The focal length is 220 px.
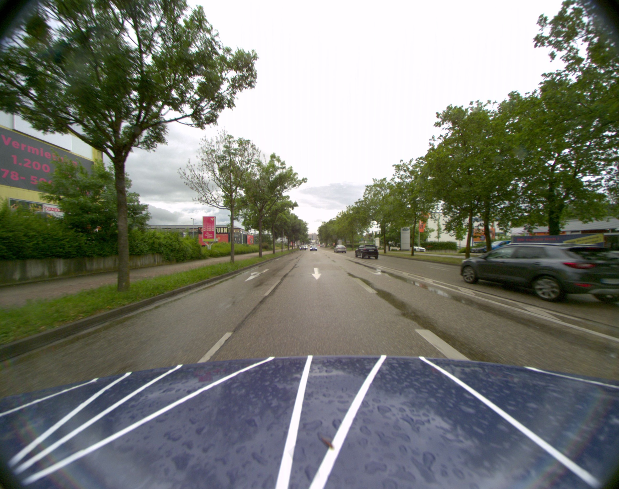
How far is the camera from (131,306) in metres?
5.93

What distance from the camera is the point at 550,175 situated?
1467 centimetres

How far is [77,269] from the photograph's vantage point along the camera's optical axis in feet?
34.6

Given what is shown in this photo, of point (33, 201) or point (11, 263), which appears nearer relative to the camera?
point (11, 263)

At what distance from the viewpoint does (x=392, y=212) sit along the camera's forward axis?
2869cm

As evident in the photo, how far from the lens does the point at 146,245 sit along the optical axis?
47.8 ft

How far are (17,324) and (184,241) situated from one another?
1606cm

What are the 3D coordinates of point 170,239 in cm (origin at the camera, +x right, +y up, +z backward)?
(-1122, 61, -1741)

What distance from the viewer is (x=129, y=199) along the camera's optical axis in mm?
11905

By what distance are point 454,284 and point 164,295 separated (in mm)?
10799

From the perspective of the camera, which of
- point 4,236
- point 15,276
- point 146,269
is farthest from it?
point 146,269

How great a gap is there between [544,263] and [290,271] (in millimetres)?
11087

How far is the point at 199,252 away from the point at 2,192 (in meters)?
13.0

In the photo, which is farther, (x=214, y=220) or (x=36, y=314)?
(x=214, y=220)

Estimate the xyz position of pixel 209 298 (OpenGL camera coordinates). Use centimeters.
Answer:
(-342, -172, -730)

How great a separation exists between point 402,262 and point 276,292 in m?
15.1

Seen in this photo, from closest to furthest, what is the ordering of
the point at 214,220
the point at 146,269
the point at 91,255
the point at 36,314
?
the point at 36,314 < the point at 91,255 < the point at 146,269 < the point at 214,220

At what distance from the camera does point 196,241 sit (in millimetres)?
21360

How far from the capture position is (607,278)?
4383 mm

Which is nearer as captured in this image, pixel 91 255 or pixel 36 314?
pixel 36 314

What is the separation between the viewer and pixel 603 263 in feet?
15.0

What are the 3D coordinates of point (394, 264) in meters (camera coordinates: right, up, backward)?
(6.61, -1.41, -17.24)

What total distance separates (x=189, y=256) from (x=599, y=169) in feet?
97.9
